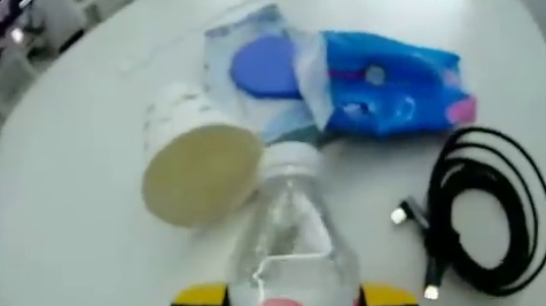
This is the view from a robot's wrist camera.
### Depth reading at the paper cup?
Approximately 0.115 m.

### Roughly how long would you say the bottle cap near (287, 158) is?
Approximately 0.030 m.

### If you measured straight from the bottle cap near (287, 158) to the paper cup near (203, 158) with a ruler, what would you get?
Approximately 0.042 m.

